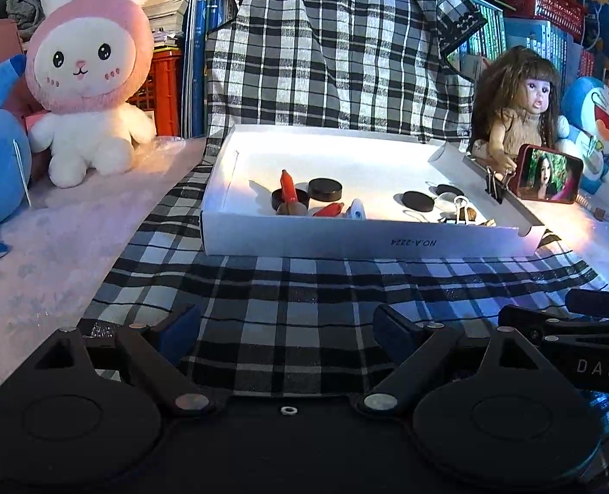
Operator: Which is at less depth: the checked cloth seen at (290, 300) or pixel (441, 241)?
Robot: checked cloth seen at (290, 300)
Operator: Camera-to-shallow white box seen at (368, 242) range in inches? Roughly is fine.
Robot: 9
Operator: Say the depth of pixel (398, 160). In inches, please. Roughly is fine.
Robot: 16
Operator: Which is farther from the spot the photo was taken from, pixel (86, 43) or pixel (173, 95)?
Robot: pixel (173, 95)
Operator: depth from camera for pixel (528, 304)
In inches, please. Roughly is fine.
Robot: 8
Operator: Find the depth of pixel (45, 63). In inches, please. Roughly is fine.
Robot: 9
Operator: how far is the checked cloth seen at (290, 300) from the shallow white box seen at (368, 242) in real life
In inches, please. Roughly is fine.
Robot: 3
